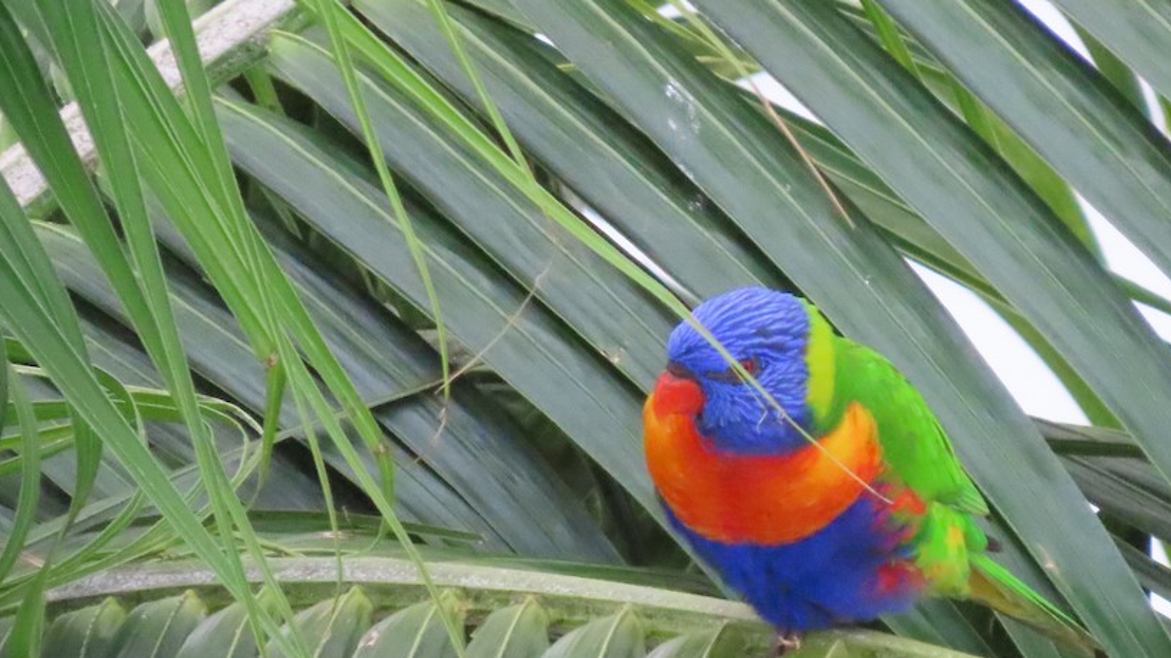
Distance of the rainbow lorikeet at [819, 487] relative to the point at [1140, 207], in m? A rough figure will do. ~0.20 meters
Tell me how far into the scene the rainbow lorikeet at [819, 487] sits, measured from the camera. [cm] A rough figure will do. ~71 centimeters
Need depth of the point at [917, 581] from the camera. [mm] ~723 millimeters
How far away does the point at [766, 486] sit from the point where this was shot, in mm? ~706 millimeters
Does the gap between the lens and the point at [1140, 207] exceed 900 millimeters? no
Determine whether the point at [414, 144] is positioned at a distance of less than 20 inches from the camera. no
